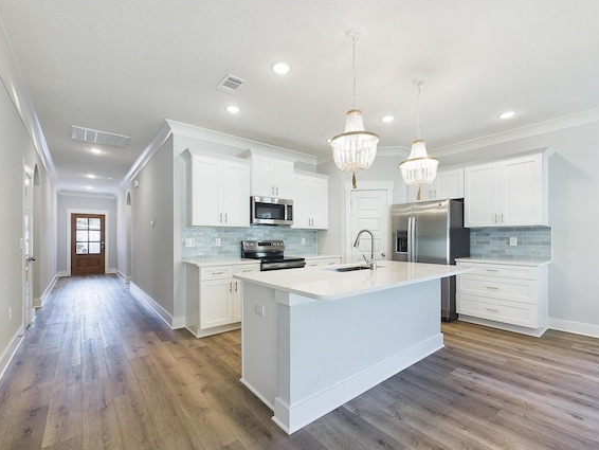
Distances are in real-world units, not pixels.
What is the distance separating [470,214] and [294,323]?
3582mm

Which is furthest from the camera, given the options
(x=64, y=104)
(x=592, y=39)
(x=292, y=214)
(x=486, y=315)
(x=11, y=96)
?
(x=292, y=214)

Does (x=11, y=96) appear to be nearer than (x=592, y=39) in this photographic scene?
No

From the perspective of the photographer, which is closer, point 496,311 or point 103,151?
point 496,311

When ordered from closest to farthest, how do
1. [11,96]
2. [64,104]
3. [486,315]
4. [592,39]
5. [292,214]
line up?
[592,39] < [11,96] < [64,104] < [486,315] < [292,214]

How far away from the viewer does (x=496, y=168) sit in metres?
4.07

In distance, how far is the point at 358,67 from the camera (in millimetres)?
2624

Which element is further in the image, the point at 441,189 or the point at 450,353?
the point at 441,189

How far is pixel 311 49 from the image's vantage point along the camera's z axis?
7.76ft

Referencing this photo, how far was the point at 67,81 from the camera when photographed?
2.88 m

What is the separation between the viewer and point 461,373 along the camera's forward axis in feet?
8.84

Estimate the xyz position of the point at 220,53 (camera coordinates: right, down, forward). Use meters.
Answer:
(-0.65, -1.42, 2.44)

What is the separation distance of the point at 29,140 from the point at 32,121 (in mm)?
247

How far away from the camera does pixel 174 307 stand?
4.03m

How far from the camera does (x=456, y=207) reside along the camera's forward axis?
14.4 feet

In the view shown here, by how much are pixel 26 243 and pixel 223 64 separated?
3689 millimetres

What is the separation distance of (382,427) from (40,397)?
2.56 meters

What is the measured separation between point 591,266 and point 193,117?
17.4 feet

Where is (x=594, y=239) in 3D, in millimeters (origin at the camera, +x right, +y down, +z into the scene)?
(3611, 179, 3624)

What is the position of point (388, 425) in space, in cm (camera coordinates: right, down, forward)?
(59, 131, 197)

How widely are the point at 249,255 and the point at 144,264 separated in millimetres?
2369

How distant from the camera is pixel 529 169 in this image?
379 cm

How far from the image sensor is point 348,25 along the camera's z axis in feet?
6.88
